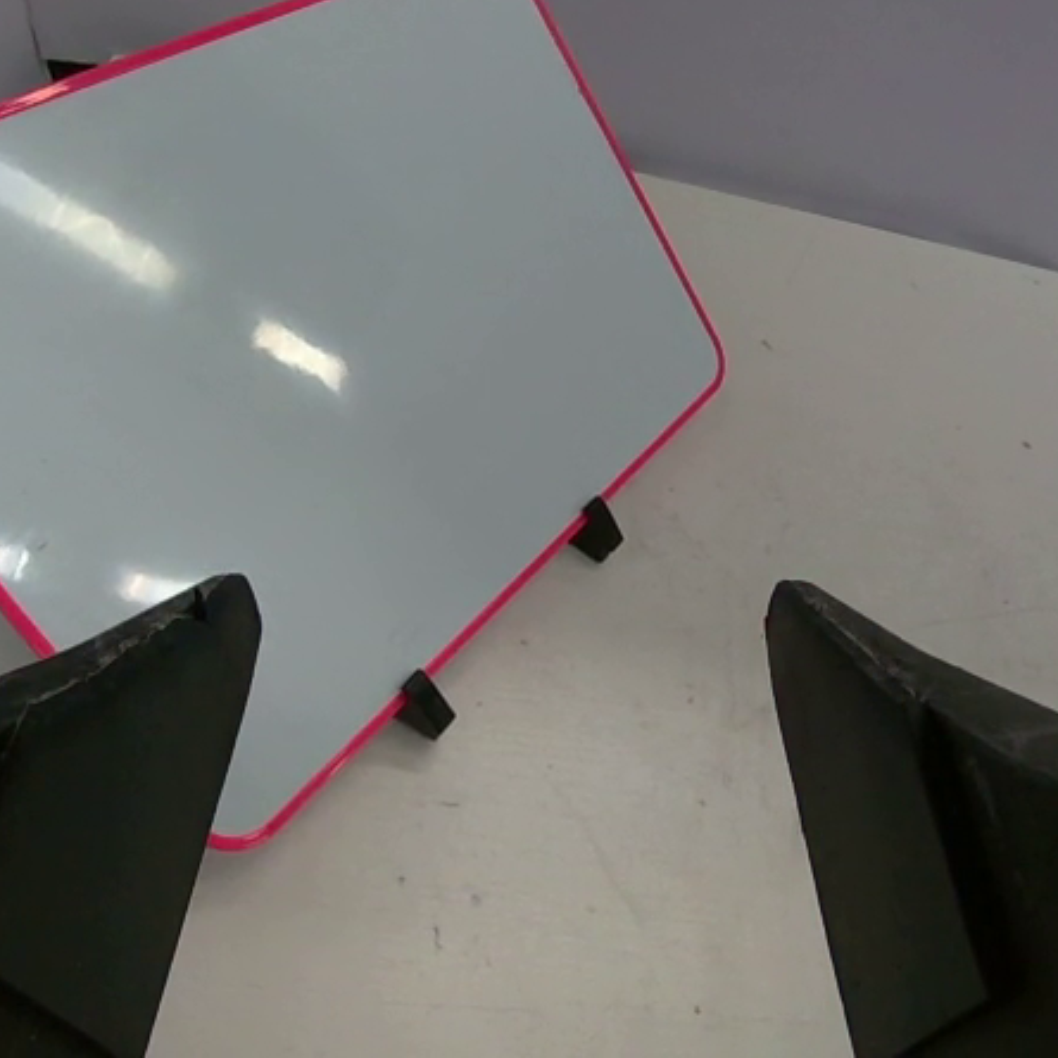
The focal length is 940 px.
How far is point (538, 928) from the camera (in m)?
0.421
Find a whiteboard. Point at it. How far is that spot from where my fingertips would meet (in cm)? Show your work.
Where the fingertips would meet: pixel (507, 601), depth ≈ 14.9 cm
Whiteboard: pixel (303, 298), depth ≈ 43.0 cm
Forward = object depth - fingertip depth = 43.0 - 14.9 = 28.1 cm
Right of the fingertips ≈ -10.4 cm
Down from the fingertips ≈ -10.8 cm
Distance = sqrt(forward^2 + right^2 + down^2) = sqrt(28.1^2 + (-10.4)^2 + (-10.8)^2) = 31.8 cm
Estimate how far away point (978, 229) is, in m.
0.796
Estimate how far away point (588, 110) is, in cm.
55.2
